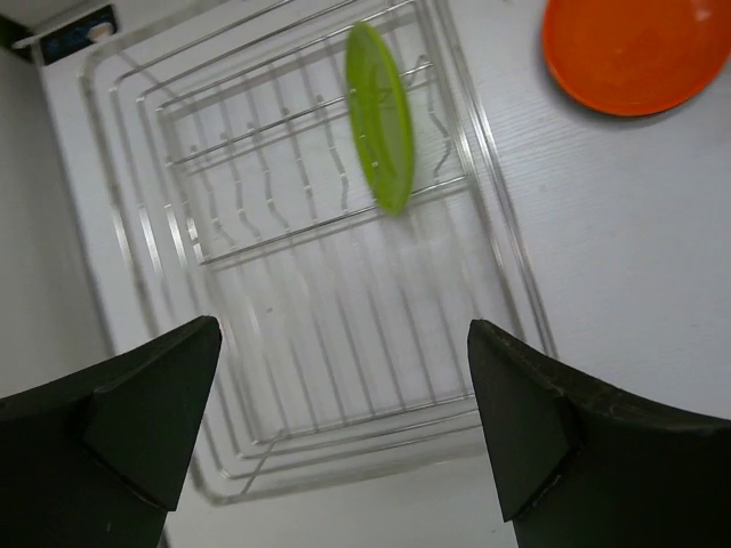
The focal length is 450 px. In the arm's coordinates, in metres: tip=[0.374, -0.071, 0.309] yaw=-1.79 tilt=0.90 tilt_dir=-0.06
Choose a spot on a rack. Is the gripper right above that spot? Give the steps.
Rack: pixel (249, 222)
Where the gripper would land: (412, 296)
Offset right in the picture ≈ -0.172 m
Offset up in the picture ≈ 0.076 m
Picture right, in the arm's axes = (cos(yaw), sin(yaw)) = (cos(-1.79), sin(-1.79)) = (-0.217, -0.976)
Picture up, in the arm's axes = (-sin(yaw), cos(yaw)) = (0.976, -0.217)
Move = offset right × picture right + offset up × picture up = -0.172 × (-0.217, -0.976) + 0.076 × (0.976, -0.217) = (0.111, 0.151) m
Target = tip + move = (0.374, -0.071) + (0.111, 0.151) = (0.485, 0.080) m
Length of the move = √(0.111² + 0.151²) = 0.187 m
Lined up (within 0.02 m)? 0.187 ≥ 0.02, so no
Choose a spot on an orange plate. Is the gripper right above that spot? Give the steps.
Orange plate: pixel (628, 57)
Where the gripper would land: (412, 296)
Offset right in the picture ≈ 0.189 m
Offset up in the picture ≈ 0.210 m
Picture right, in the arm's axes = (cos(yaw), sin(yaw)) = (cos(-1.79), sin(-1.79)) = (-0.217, -0.976)
Picture up, in the arm's axes = (-sin(yaw), cos(yaw)) = (0.976, -0.217)
Move = offset right × picture right + offset up × picture up = 0.189 × (-0.217, -0.976) + 0.210 × (0.976, -0.217) = (0.164, -0.230) m
Target = tip + move = (0.374, -0.071) + (0.164, -0.230) = (0.538, -0.301) m
Length of the move = √(0.164² + (-0.230)²) = 0.282 m
Lined up (within 0.02 m)? 0.282 ≥ 0.02, so no
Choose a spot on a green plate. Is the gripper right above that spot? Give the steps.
Green plate: pixel (367, 91)
Where the gripper would land: (412, 296)
Offset right in the picture ≈ -0.034 m
Offset up in the picture ≈ 0.180 m
Picture right, in the arm's axes = (cos(yaw), sin(yaw)) = (cos(-1.79), sin(-1.79)) = (-0.217, -0.976)
Picture up, in the arm's axes = (-sin(yaw), cos(yaw)) = (0.976, -0.217)
Move = offset right × picture right + offset up × picture up = -0.034 × (-0.217, -0.976) + 0.180 × (0.976, -0.217) = (0.183, -0.006) m
Target = tip + move = (0.374, -0.071) + (0.183, -0.006) = (0.557, -0.077) m
Length of the move = √(0.183² + (-0.006)²) = 0.183 m
Lined up (within 0.02 m)? 0.183 ≥ 0.02, so no
